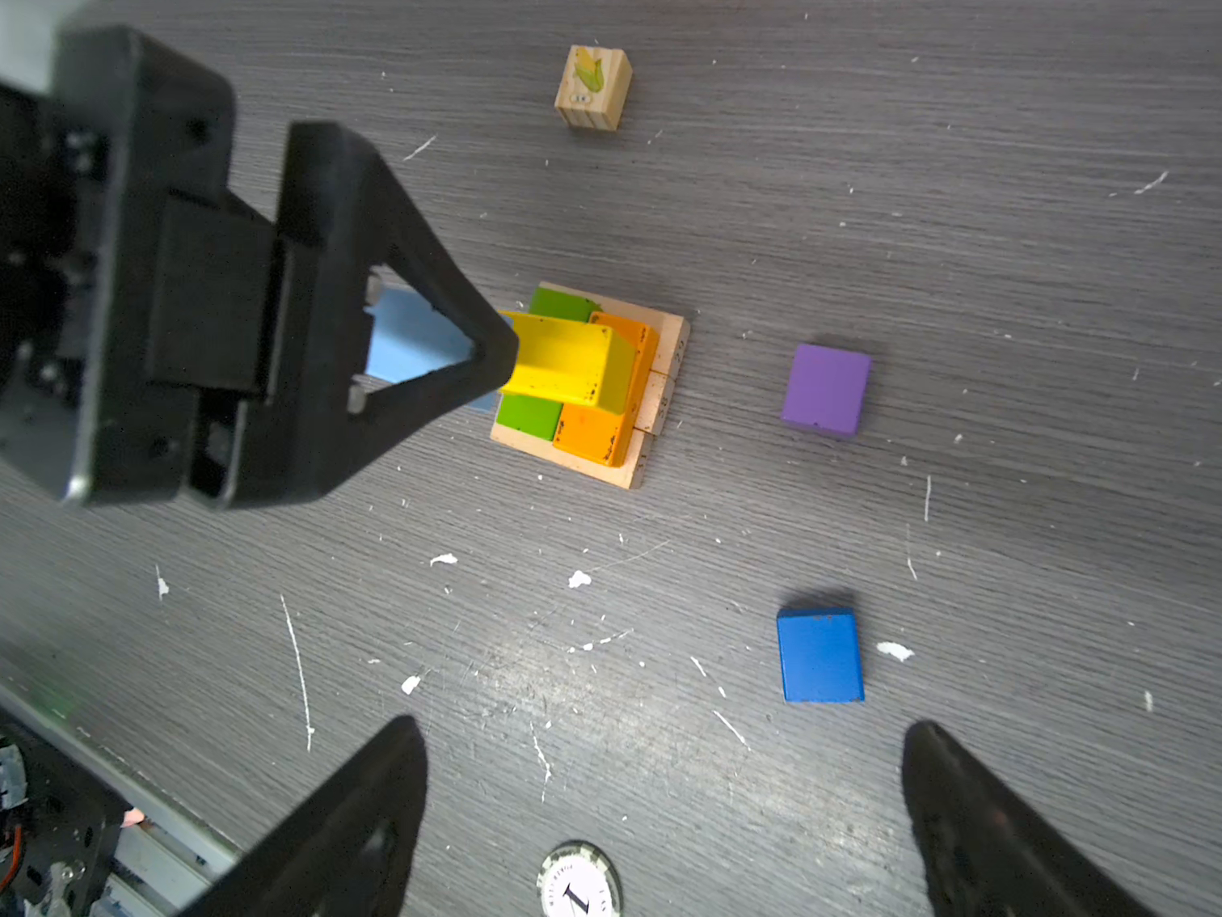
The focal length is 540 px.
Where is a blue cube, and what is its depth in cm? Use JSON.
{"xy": [819, 657], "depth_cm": 20.6}
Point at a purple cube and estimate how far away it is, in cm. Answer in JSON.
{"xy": [827, 390], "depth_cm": 21.6}
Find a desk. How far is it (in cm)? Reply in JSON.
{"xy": [1097, 198], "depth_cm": 20.8}
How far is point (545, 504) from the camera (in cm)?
26.3
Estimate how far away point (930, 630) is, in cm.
21.0
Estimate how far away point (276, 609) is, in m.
0.305
